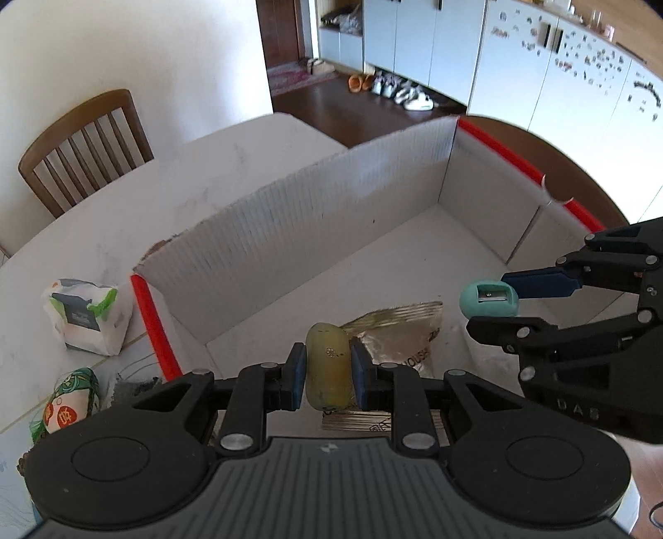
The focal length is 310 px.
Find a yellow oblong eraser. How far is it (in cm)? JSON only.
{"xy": [328, 365], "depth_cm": 14.8}
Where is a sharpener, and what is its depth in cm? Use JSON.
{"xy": [489, 298], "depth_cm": 16.9}
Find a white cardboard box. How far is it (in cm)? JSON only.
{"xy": [323, 207], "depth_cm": 21.9}
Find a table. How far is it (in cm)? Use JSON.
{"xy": [102, 215], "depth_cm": 34.5}
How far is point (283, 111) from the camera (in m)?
1.968
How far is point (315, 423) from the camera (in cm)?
20.3
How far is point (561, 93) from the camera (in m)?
1.011
